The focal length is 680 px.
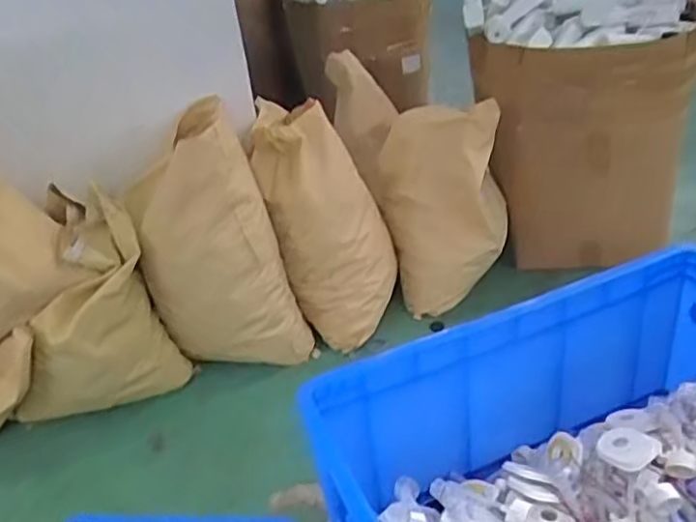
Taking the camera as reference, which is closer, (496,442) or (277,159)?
(496,442)

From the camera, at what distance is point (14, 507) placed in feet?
5.315

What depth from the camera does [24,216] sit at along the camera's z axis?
1.559 metres

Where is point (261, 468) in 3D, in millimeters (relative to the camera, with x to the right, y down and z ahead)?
(-214, 512, 1675)

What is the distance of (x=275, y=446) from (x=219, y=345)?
0.294 m

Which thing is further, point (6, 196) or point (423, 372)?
point (6, 196)

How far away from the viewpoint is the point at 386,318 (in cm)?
177.2

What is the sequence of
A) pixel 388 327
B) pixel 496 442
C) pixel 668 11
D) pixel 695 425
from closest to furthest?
pixel 695 425 → pixel 496 442 → pixel 668 11 → pixel 388 327

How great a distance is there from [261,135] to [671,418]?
1277 millimetres

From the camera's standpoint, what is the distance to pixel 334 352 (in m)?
1.810

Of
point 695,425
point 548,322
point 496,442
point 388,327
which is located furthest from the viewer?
point 388,327

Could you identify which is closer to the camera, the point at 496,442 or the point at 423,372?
the point at 423,372

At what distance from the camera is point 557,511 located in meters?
0.638

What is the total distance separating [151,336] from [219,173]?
1.452ft

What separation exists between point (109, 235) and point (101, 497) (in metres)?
0.641

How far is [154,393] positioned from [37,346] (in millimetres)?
299

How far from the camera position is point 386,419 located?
0.761 meters

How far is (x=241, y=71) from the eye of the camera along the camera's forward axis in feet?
6.431

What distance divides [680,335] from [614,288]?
0.408 feet

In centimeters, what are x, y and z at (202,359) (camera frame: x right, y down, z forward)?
(-38.3, 25.8, 178.3)

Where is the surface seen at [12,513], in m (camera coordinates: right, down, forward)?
(-0.799, 0.601, 1.613)

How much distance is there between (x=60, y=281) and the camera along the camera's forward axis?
62.04 inches

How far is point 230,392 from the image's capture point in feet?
5.536
